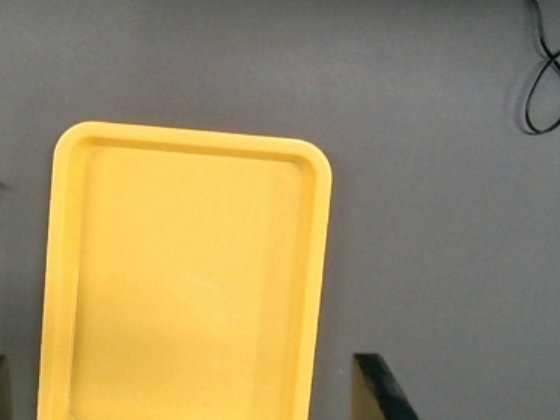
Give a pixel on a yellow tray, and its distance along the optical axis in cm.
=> <185, 295>, 59.0 centimeters
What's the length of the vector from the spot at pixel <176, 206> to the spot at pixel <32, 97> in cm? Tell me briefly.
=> About 18.3 centimeters, straight-line.
